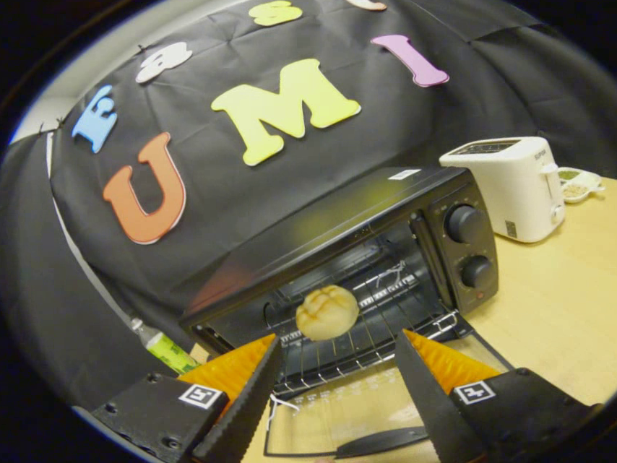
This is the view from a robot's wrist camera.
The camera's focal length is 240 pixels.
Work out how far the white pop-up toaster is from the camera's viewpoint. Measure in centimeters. 24
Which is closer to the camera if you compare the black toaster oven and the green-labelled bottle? black toaster oven
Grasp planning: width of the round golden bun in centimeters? 7
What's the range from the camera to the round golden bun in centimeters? 22
